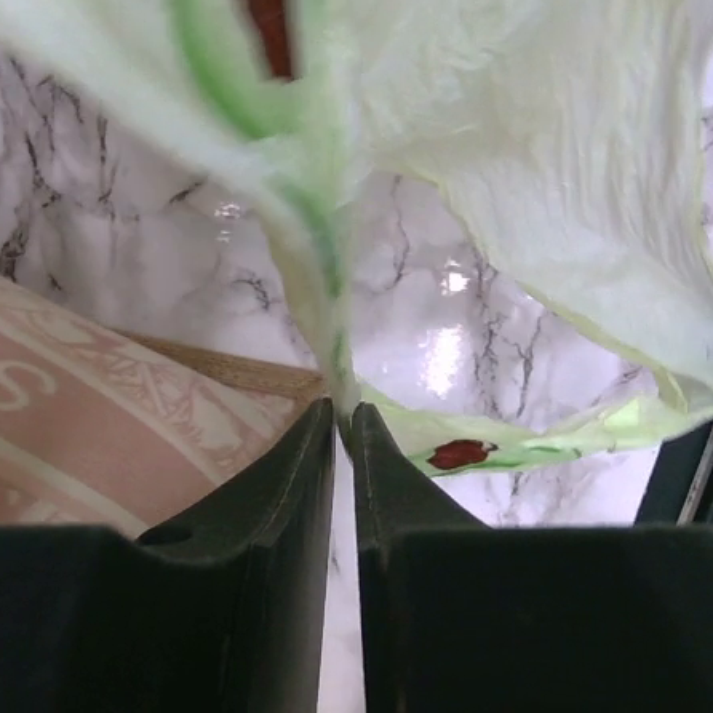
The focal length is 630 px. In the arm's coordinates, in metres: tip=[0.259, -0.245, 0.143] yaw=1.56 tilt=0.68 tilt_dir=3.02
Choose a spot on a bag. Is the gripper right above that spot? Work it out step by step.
Bag: pixel (553, 152)
Spot straight below the gripper: (326, 321)
Offset right in the image ~ 0.094 m
Offset up in the image ~ 0.071 m
Image right, in the arm's axes = (cos(yaw), sin(yaw)) = (cos(1.56), sin(1.56)) = (0.011, 1.000)
Image up, in the arm's axes = (-sin(yaw), cos(yaw)) = (-1.000, 0.011)
Move = offset right * image right + offset up * image up = 0.094 * (0.011, 1.000) + 0.071 * (-1.000, 0.011) = (-0.070, 0.095) m
New position = tip + move = (0.259, -0.245) + (-0.070, 0.095) = (0.189, -0.150) m
Length of the move = sqrt((-0.070)**2 + 0.095**2) = 0.118 m
Lined up (within 0.02 m)? 0.118 >= 0.02, so no
